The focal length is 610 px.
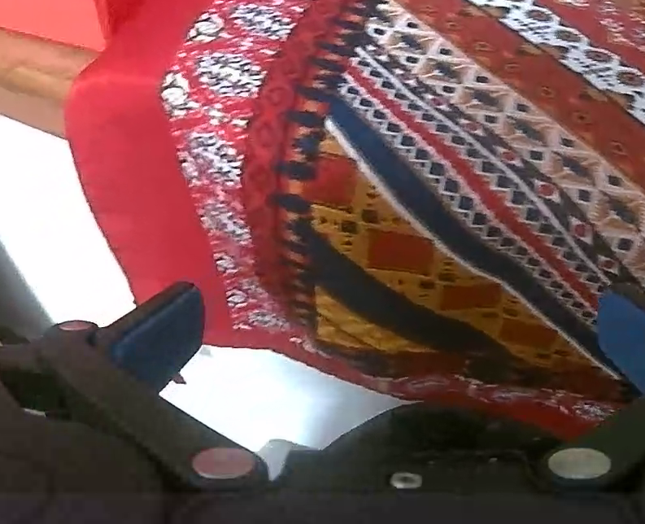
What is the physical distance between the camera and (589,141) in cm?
23.7

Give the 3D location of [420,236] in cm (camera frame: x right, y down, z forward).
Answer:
(3.9, -1.0, 24.0)

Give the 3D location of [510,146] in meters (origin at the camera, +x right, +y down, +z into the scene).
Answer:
(0.076, -0.046, 0.234)

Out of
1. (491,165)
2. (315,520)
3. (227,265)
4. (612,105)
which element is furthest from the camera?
(227,265)

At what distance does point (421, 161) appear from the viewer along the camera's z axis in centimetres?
23.1

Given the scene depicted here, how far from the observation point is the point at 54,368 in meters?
0.09

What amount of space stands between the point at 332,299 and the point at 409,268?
0.04m

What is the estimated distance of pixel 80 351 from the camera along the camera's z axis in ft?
0.30

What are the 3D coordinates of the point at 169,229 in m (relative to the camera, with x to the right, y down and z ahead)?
(-0.077, -0.015, 0.300)

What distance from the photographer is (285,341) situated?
374mm

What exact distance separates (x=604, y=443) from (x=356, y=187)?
0.592 ft

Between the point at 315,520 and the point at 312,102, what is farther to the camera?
the point at 312,102

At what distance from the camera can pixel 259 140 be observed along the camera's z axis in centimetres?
23.7

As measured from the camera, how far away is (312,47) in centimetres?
26.1

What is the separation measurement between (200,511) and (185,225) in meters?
0.24

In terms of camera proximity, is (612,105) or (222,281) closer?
(612,105)

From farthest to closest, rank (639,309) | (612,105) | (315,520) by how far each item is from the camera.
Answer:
(612,105)
(639,309)
(315,520)

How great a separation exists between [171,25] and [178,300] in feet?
0.55

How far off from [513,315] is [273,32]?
0.556ft

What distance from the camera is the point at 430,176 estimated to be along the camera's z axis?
0.753 feet

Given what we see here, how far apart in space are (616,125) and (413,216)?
0.338ft

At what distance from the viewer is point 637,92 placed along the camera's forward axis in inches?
10.16

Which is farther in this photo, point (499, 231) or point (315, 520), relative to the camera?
point (499, 231)
